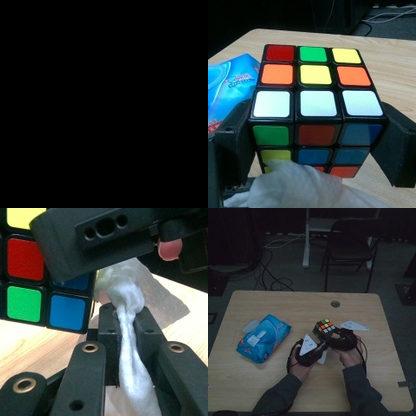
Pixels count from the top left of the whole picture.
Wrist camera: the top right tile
teleop here, will the cube near (317, 104) fit between the pads at 10 cm open? Yes.
